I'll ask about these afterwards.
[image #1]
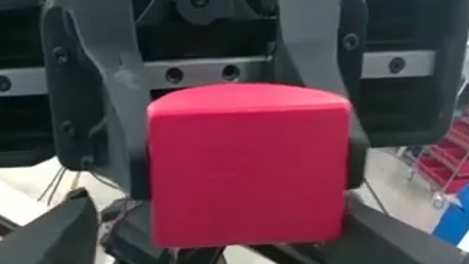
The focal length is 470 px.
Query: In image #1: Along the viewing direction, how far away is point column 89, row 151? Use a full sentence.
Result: From where the picture was taken, point column 89, row 151 is about 14.1 centimeters away.
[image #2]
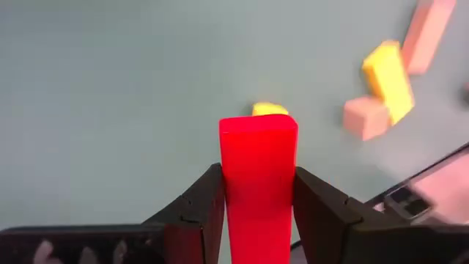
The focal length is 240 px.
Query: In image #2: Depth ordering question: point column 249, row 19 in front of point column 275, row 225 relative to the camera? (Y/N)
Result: N.
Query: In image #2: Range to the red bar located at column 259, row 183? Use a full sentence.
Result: By my estimate, the red bar located at column 259, row 183 is 10.1 centimeters from the camera.
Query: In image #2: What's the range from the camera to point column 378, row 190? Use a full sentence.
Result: Point column 378, row 190 has a depth from the camera of 36.3 centimeters.
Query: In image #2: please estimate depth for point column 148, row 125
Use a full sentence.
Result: The camera is separated from point column 148, row 125 by 18.4 centimeters.
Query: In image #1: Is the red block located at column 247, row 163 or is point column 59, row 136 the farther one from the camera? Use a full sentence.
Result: Measured from the camera, the farther of the red block located at column 247, row 163 and point column 59, row 136 is point column 59, row 136.
